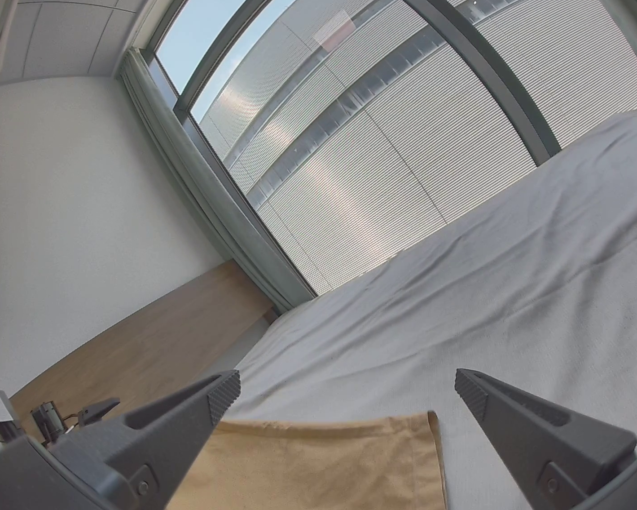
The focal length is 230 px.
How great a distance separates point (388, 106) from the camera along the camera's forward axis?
0.921m

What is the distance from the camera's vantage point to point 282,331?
1.039 m

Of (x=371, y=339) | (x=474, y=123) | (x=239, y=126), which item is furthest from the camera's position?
(x=239, y=126)

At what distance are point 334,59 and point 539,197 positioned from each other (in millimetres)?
1087

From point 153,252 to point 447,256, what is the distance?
1407 millimetres

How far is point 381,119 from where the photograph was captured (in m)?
0.956

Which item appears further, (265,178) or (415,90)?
(265,178)

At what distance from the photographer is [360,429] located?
0.776 feet

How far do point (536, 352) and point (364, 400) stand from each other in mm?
241

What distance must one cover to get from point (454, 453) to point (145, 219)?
1.613 meters

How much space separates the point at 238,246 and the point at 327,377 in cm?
108.3

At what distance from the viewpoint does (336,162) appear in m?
1.116

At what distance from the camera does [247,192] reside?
142.7cm

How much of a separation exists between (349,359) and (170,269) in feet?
3.853

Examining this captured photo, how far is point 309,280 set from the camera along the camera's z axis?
140.8 centimetres

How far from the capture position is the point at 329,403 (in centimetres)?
35.7

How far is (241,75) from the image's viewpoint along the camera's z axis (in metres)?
1.177

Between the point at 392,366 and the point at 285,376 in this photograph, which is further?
the point at 285,376

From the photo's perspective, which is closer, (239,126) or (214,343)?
(214,343)

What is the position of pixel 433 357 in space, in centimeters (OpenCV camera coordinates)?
(16.0, 14.6, 28.9)

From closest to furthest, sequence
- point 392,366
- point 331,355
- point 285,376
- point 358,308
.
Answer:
point 392,366 < point 331,355 < point 285,376 < point 358,308

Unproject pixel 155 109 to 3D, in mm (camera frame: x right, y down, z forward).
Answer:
(-1135, -975, 1265)

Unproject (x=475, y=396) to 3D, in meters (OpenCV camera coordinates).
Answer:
(0.057, 0.053, 0.066)
